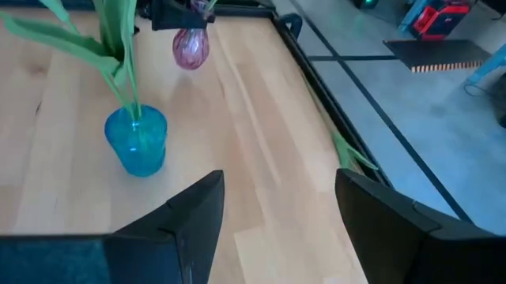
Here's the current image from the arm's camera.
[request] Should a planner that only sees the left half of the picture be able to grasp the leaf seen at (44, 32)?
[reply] yes
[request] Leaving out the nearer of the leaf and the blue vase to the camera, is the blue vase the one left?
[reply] yes
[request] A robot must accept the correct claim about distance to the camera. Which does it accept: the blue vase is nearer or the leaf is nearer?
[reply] the leaf is nearer
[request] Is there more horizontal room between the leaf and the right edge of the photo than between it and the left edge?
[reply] yes
